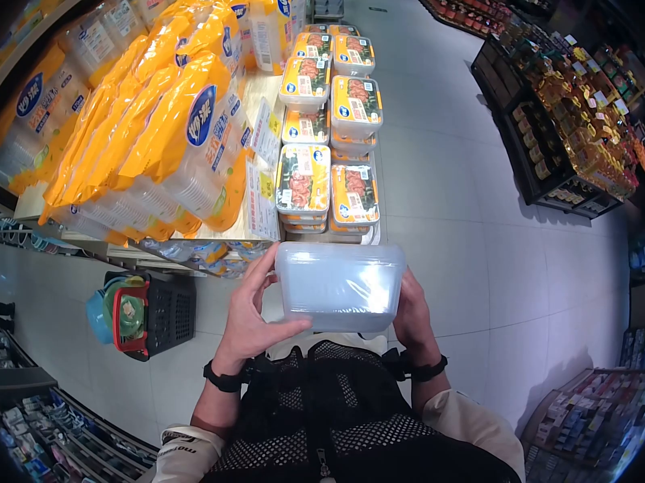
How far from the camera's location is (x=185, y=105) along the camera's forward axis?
28.0 centimetres

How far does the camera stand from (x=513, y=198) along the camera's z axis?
164.6 centimetres

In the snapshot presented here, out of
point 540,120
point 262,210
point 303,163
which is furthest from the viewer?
point 540,120

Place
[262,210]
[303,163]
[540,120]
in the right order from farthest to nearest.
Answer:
[540,120], [303,163], [262,210]

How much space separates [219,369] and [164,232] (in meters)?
0.319

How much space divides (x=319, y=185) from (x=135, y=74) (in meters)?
0.490

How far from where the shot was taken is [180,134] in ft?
0.921

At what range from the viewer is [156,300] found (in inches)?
33.95

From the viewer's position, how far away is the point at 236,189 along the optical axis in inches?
18.72

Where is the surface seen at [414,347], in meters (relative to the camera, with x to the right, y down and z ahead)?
(0.139, 0.160, 0.333)

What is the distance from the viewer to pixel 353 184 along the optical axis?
61.7 cm

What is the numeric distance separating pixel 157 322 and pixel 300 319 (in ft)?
2.943

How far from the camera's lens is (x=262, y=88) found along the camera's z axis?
1.995 ft

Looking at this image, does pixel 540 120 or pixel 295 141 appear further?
pixel 540 120

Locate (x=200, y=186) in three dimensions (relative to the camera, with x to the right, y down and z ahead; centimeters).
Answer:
(-20.0, -9.0, 36.5)

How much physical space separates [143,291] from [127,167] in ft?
2.367

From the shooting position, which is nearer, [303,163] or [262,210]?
[262,210]

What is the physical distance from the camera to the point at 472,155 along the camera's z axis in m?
1.865

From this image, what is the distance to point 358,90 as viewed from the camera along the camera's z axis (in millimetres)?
515

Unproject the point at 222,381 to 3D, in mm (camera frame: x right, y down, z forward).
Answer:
(-141, 198, 290)

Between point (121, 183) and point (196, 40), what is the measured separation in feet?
1.111

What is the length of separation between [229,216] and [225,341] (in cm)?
27.0
